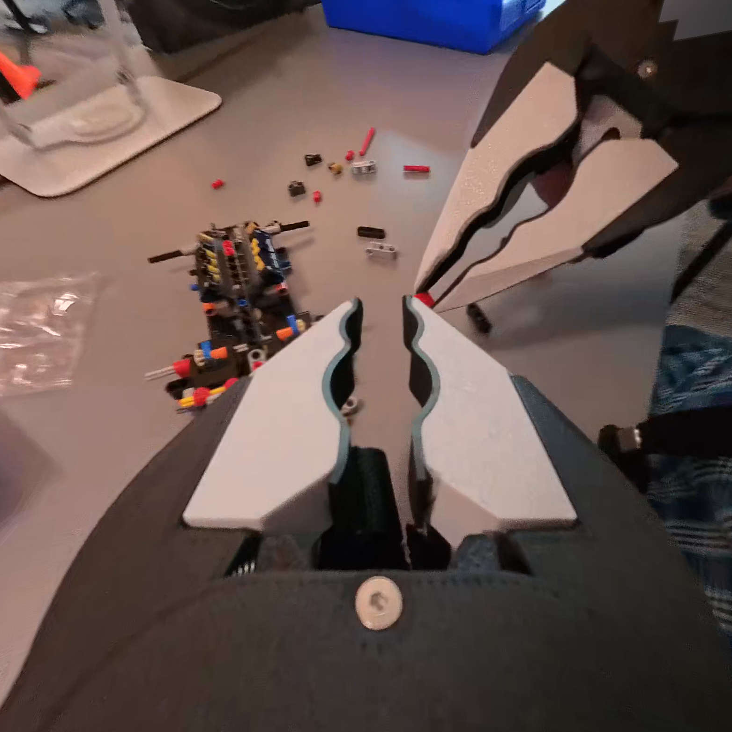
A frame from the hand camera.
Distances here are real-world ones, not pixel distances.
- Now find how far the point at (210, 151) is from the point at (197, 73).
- It comes to 21.2 centimeters.
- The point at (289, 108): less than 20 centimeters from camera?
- Nope.
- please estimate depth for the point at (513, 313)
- It's about 24.3 centimeters away.
